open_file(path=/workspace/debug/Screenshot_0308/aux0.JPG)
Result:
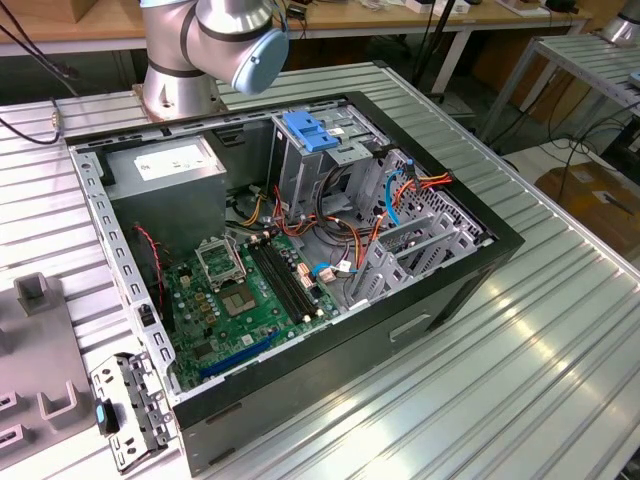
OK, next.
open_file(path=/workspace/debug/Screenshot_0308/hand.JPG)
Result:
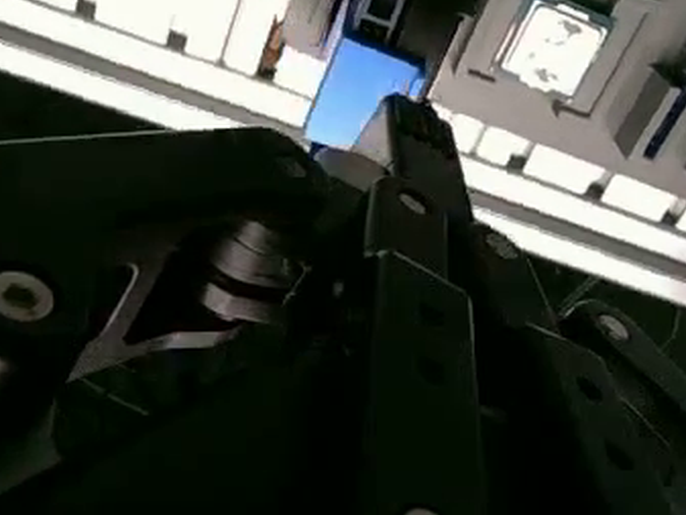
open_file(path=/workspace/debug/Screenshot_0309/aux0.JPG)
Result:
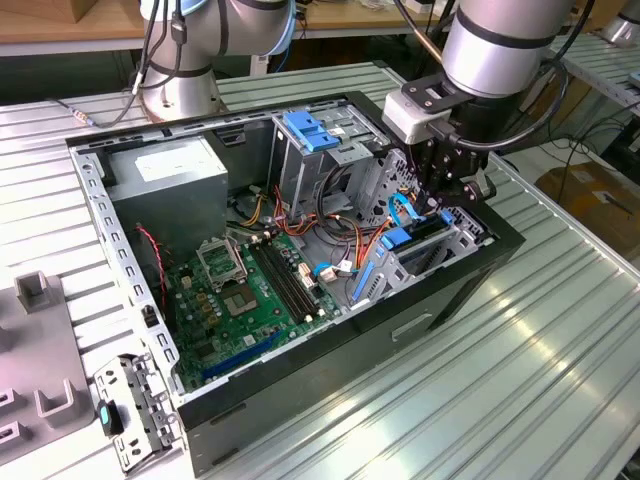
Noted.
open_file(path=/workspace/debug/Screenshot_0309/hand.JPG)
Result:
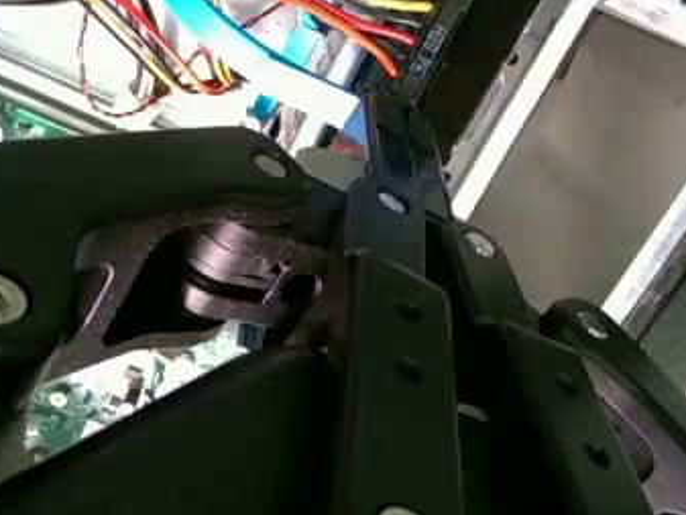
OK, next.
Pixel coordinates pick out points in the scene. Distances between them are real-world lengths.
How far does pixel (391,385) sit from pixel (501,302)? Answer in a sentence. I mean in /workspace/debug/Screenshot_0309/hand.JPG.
Taking depth into account, pixel (501,302) and pixel (391,385) are 40 millimeters apart.
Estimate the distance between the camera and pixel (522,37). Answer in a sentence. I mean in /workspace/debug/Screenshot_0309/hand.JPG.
Measured from the camera, pixel (522,37) is 173 millimeters away.
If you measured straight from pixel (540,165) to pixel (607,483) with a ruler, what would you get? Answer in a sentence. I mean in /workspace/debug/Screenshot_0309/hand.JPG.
Going straight from pixel (540,165) to pixel (607,483) covers 236 millimeters.
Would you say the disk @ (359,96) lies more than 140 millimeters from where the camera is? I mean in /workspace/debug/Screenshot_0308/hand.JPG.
Yep
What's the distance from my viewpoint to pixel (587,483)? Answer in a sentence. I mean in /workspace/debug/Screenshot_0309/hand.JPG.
Seen from the camera, pixel (587,483) lies at a depth of 82 millimeters.
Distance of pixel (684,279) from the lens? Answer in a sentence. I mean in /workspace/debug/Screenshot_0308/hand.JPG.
The camera is separated from pixel (684,279) by 393 millimeters.
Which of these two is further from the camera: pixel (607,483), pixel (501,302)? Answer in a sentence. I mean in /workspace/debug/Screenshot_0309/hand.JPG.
For pixel (607,483) versus pixel (501,302), the deeper object is pixel (501,302).
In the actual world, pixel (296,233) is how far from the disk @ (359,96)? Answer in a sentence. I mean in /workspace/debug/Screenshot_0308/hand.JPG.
The distance separating pixel (296,233) and the disk @ (359,96) is roughly 76 millimeters.
